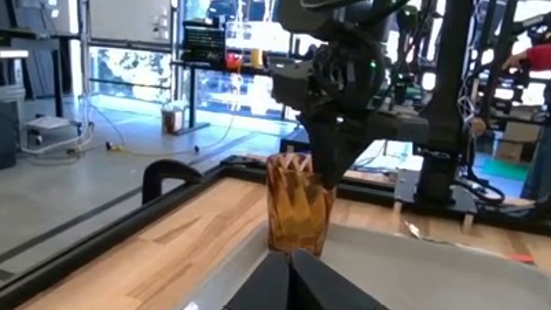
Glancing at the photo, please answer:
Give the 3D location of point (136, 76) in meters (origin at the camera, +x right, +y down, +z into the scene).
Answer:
(-1.420, -0.799, 4.519)

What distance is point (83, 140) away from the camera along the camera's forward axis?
13.623ft

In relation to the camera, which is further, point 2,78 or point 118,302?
point 2,78

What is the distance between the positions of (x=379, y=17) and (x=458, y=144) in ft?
1.130

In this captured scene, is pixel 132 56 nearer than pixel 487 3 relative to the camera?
No

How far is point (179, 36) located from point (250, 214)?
3.979m

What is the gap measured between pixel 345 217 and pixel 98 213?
2379 mm

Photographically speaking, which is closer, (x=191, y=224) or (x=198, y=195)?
(x=191, y=224)

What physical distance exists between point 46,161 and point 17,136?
0.296 m

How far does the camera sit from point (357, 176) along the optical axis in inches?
33.52

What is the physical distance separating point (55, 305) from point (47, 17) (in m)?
4.360

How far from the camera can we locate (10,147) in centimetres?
336.9

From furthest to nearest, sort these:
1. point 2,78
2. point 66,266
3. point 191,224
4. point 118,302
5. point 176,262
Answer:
point 2,78 → point 191,224 → point 176,262 → point 66,266 → point 118,302

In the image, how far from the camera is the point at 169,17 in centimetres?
428.3

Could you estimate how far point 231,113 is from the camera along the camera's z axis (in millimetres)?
4551

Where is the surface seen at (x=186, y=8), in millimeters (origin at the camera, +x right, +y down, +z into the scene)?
(-862, -1388, 4319)

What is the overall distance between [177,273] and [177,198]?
0.201 meters

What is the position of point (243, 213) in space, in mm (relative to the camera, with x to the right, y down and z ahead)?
(-48, 87, 655)

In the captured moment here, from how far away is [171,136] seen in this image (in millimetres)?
4372

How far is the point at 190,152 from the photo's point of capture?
3843 millimetres

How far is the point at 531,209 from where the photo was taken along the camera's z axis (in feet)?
2.281

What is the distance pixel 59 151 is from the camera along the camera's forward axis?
3.871m

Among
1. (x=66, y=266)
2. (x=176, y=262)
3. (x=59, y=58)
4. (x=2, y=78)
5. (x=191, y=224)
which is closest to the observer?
(x=66, y=266)
